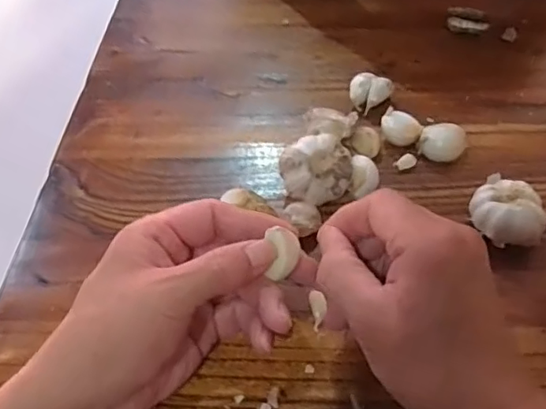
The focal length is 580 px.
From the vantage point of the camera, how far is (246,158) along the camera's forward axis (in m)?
0.46

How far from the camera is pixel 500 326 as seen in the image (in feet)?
0.90

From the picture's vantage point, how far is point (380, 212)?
297 millimetres

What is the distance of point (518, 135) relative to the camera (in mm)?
455

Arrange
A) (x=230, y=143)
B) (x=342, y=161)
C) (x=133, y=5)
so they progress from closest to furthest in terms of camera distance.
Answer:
(x=342, y=161)
(x=230, y=143)
(x=133, y=5)

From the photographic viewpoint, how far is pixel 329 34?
555mm

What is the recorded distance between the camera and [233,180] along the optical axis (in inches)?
17.59

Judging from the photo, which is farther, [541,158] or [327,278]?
[541,158]

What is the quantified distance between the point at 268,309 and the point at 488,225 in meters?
0.16

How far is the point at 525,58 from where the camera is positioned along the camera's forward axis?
0.52 m

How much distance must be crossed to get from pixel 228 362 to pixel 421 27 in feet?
1.22

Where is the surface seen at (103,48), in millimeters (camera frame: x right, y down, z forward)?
(-160, -148, 562)

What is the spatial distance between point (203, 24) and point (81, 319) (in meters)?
0.37

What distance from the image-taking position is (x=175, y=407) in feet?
1.12

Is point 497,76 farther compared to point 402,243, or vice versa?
point 497,76

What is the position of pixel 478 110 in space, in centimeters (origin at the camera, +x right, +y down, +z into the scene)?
(17.0, -7.8, 47.7)

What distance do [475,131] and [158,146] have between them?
0.25 m

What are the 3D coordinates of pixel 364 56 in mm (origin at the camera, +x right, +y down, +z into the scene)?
(84, -135, 531)

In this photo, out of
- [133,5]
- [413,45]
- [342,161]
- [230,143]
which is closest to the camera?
[342,161]

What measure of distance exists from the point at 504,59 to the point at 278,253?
32.2cm

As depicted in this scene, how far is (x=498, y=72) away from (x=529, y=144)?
94mm

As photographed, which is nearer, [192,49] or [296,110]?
[296,110]

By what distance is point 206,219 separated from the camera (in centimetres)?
34.0
